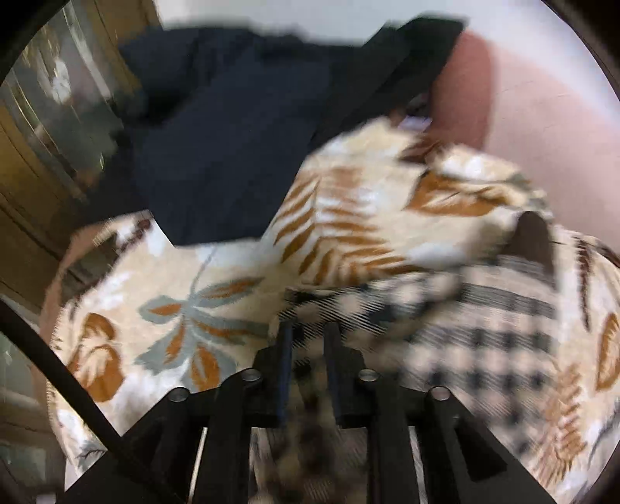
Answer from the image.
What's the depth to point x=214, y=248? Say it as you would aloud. Two hundred forty-six millimetres.
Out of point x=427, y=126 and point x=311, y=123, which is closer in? Point x=311, y=123.
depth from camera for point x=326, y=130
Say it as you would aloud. Two hundred fifty-five millimetres.
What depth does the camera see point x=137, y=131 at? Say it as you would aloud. Two hundred sixty-six millimetres.
